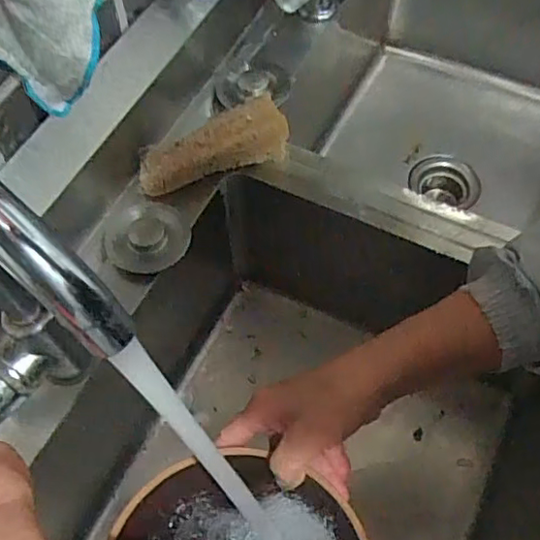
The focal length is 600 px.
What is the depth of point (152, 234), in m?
0.60
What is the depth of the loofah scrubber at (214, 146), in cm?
63.2
